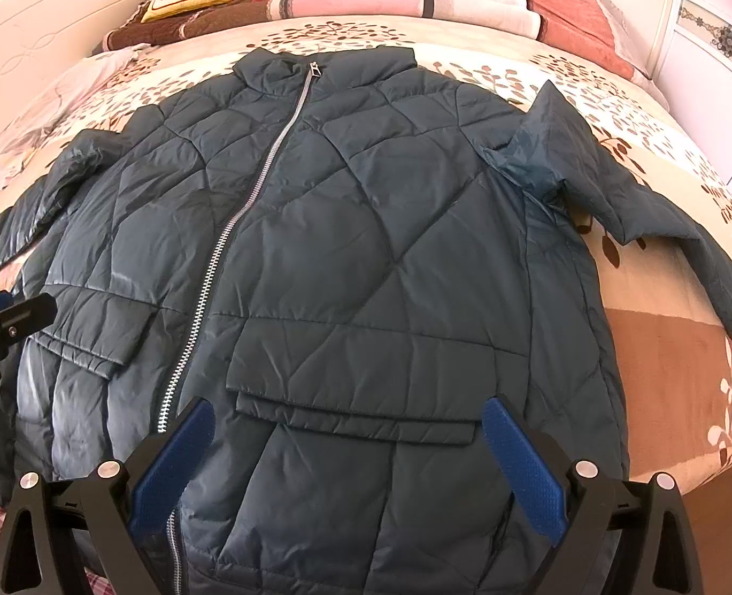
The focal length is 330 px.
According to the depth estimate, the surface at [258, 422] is 0.155 m from the camera.
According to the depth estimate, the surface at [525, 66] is 0.478 m from the camera.
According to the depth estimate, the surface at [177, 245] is 0.201 m from the camera.
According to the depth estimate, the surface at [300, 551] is 0.128 m from the camera.
